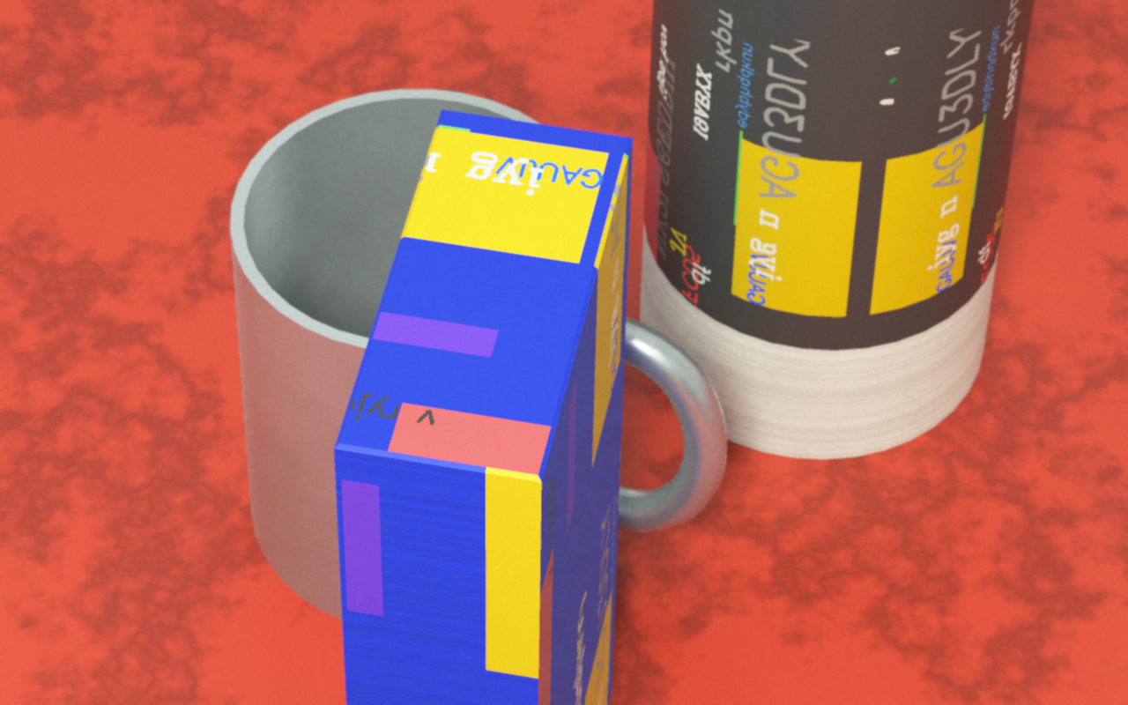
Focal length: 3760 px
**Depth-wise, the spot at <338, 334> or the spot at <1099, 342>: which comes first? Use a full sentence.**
Between the spot at <338, 334> and the spot at <1099, 342>, the one that comes first in depth is the spot at <338, 334>.

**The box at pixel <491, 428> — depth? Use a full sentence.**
The range from the camera to the box at pixel <491, 428> is 27.2 inches.

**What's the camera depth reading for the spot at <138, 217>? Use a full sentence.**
The camera is separated from the spot at <138, 217> by 38.7 inches.

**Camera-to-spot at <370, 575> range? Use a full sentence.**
From where the picture was taken, the spot at <370, 575> is about 28.1 inches away.

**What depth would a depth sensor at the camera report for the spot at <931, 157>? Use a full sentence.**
As far as I can tell, the spot at <931, 157> is 33.8 inches from the camera.

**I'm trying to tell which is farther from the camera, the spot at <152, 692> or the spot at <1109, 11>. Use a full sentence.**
Of the spot at <152, 692> and the spot at <1109, 11>, the one with the larger depth is the spot at <1109, 11>.

